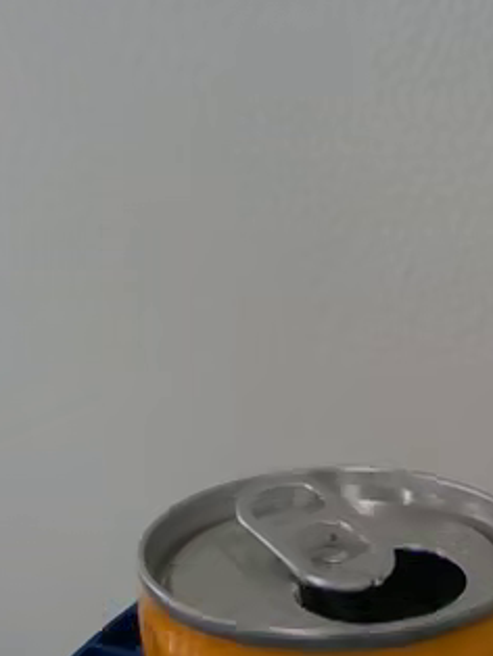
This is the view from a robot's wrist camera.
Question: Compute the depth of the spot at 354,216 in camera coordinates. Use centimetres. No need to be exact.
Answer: About 25 cm

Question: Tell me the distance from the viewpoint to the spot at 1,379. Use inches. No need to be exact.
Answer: About 14 in

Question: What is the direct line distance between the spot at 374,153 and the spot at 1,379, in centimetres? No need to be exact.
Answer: About 19 cm

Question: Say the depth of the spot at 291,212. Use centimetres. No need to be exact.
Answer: About 26 cm

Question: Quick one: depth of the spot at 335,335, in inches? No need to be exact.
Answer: About 10 in

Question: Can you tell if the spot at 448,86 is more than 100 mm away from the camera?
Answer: Yep

